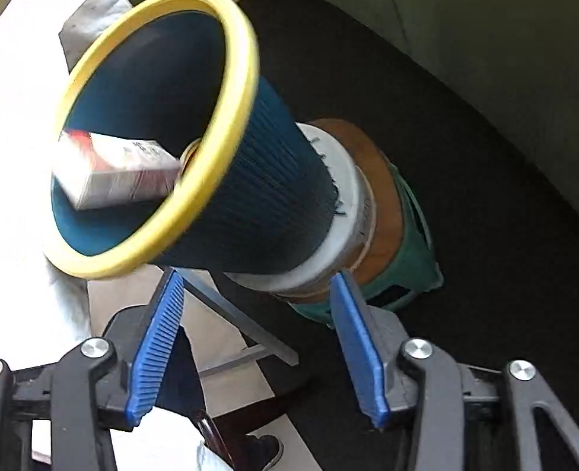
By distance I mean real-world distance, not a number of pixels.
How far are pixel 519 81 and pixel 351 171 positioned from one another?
0.324m

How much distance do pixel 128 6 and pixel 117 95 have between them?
0.296 meters

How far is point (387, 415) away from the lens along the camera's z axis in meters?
0.068

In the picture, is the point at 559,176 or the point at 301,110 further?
the point at 301,110

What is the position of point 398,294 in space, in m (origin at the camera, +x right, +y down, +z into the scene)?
(0.219, 0.122, 0.704)

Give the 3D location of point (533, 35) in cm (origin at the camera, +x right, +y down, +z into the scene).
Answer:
(31.5, -23.2, 32.8)

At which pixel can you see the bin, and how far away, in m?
(254, 180), 0.243 m

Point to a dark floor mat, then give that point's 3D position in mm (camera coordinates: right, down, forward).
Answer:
(498, 168), at (458, -130, 693)

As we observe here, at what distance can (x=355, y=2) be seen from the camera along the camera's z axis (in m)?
0.744

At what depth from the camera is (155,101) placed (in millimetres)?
343

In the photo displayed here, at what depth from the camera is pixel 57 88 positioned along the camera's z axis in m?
0.318

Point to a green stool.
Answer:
[414, 251]

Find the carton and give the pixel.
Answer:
[118,174]

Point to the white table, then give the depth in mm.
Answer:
(11,168), 247 mm

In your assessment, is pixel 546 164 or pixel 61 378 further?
pixel 546 164

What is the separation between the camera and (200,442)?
0.242 metres

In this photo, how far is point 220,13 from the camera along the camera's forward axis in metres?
0.212

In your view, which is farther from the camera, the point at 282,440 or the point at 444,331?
the point at 282,440

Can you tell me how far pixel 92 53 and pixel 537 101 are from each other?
0.598 m

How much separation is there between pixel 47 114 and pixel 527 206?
2.744 ft

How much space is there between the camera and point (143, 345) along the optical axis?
0.081 m

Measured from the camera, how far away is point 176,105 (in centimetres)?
35.5
